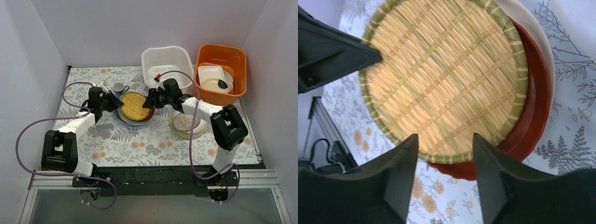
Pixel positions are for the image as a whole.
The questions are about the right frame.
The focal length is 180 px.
1. Are the gripper fingertips closer than 130 millimetres to the yellow plate at [442, 70]? Write 1 for yes and 0 for no.
1
